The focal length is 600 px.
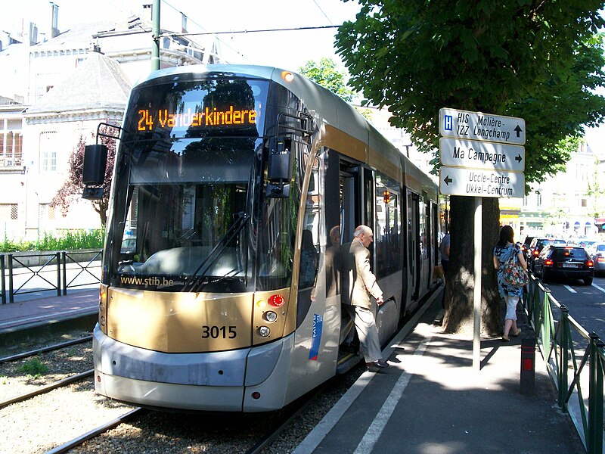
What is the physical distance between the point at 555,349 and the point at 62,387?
6.06m

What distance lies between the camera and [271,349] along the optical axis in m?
5.30

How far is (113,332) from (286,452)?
1.98 m

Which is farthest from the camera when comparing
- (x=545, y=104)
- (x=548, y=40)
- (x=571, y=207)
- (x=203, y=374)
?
(x=571, y=207)

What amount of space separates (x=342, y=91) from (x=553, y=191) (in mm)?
57247

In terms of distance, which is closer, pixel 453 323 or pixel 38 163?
pixel 453 323

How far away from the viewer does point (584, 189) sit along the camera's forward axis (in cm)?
7294

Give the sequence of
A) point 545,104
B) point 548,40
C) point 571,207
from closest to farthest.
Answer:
point 548,40 < point 545,104 < point 571,207

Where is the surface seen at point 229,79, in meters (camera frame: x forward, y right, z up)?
(5.86, -0.71, 1.44)

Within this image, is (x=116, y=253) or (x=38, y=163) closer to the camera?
(x=116, y=253)

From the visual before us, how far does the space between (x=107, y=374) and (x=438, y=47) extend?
20.6 feet

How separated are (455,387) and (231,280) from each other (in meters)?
3.21

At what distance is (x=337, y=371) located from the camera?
6.86 metres

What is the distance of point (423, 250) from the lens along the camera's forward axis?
48.4ft

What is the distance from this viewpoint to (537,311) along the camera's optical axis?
32.6 ft

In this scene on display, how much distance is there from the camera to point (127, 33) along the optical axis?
45.3 m

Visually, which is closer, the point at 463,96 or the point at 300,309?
the point at 300,309

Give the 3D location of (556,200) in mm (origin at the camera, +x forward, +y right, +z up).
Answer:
(77250, 32756, 3456)

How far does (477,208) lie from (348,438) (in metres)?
3.56

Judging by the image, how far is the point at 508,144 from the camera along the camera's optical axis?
25.5 ft

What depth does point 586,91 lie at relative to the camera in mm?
14000

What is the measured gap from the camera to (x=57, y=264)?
15445 mm

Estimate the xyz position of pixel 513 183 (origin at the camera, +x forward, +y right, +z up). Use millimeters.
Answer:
(7711, 2716, 559)
